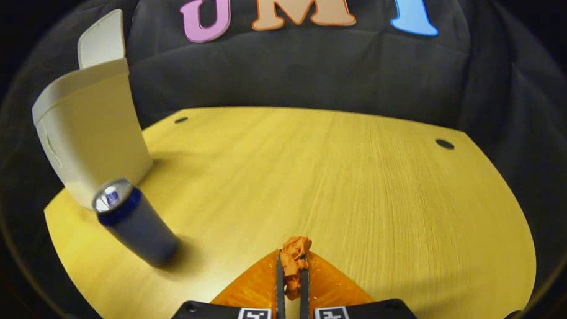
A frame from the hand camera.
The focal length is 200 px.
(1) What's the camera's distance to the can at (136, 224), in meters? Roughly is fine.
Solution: 0.14 meters
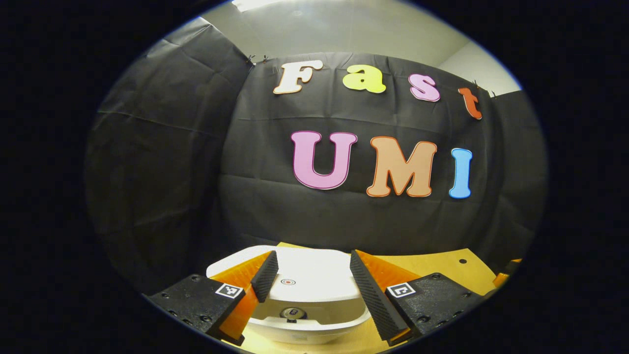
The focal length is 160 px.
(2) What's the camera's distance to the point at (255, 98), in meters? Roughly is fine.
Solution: 0.77 meters
